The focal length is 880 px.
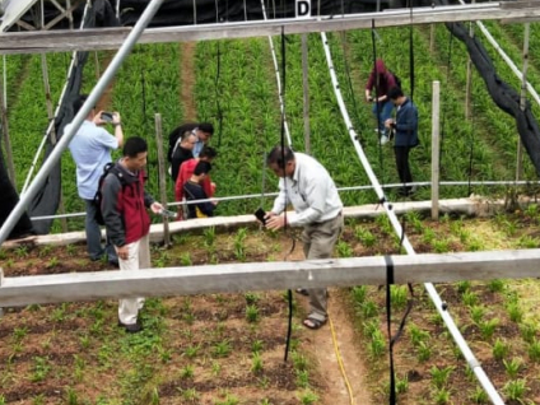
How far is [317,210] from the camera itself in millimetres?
6266

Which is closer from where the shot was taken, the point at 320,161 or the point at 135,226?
the point at 135,226

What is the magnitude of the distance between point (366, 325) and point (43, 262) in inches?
115

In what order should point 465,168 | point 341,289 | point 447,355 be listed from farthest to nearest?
point 465,168
point 341,289
point 447,355

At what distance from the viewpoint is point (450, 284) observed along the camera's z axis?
280 inches

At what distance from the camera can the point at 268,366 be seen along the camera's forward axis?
6207mm

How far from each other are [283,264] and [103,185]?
3.16 metres

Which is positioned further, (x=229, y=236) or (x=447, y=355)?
(x=229, y=236)

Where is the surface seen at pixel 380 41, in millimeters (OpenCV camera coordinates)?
(1766, -2588, 14190)

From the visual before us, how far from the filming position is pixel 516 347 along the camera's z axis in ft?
20.8

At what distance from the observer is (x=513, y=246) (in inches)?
301

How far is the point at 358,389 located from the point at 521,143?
3764mm

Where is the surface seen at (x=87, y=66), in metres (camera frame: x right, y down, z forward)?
(-2.96, -2.20, 14.11)

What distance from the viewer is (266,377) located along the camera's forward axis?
19.9 ft

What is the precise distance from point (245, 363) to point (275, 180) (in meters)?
3.69

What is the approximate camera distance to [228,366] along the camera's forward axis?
6237 mm

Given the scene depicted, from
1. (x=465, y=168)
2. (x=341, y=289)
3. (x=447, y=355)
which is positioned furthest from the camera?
(x=465, y=168)

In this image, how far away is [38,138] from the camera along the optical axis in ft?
37.3

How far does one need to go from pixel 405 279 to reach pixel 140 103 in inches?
359

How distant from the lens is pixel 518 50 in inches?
567

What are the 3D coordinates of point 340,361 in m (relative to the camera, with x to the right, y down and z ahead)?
(0.51, 1.14, 6.38)

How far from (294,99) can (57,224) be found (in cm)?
443

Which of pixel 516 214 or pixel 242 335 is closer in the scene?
pixel 242 335
